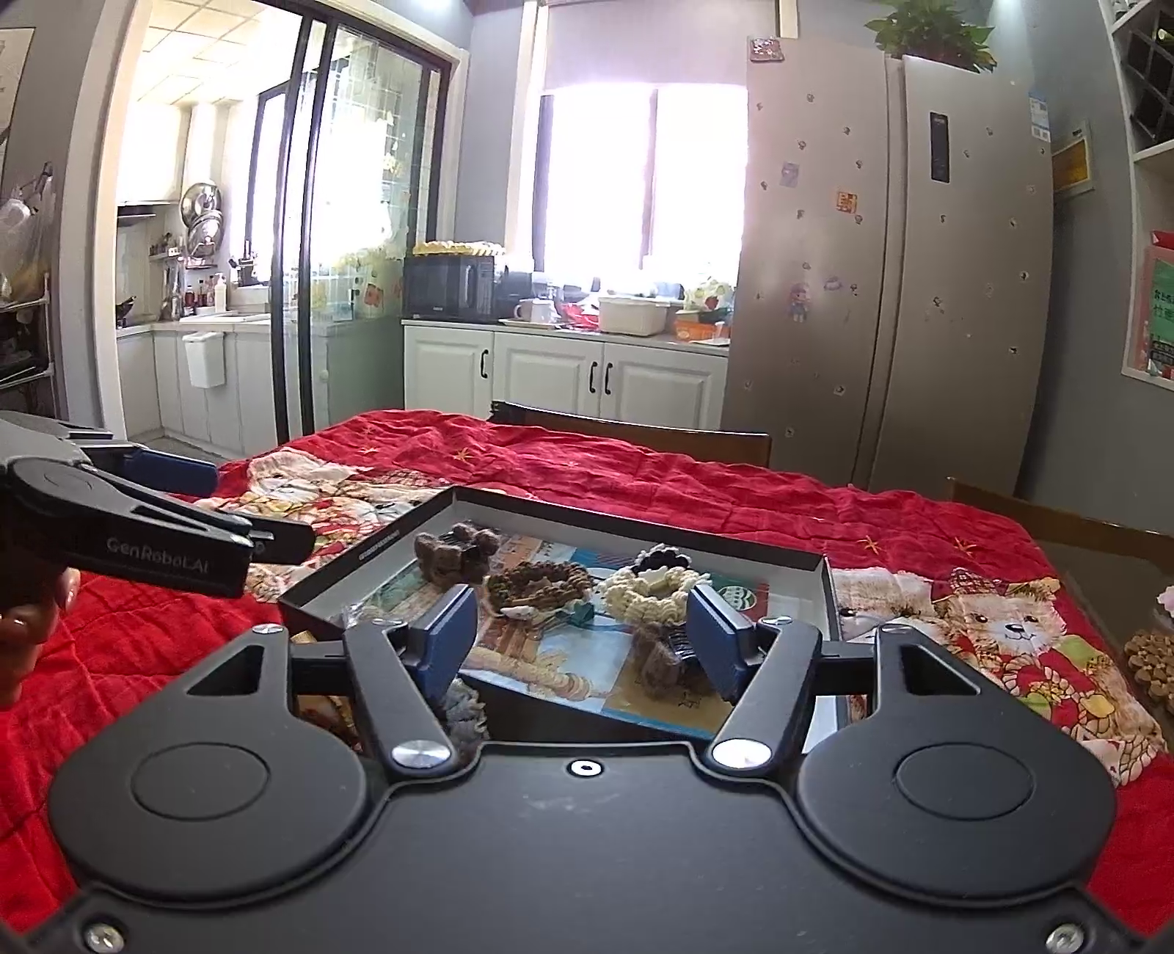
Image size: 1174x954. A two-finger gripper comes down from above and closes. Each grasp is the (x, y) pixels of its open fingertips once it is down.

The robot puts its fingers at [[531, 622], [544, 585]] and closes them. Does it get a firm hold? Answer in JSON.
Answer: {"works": false, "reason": "too_narrow"}

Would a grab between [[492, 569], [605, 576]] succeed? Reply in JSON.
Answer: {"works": false, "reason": "misses"}

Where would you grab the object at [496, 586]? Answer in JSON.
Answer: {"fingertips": [[479, 589], [599, 598]]}

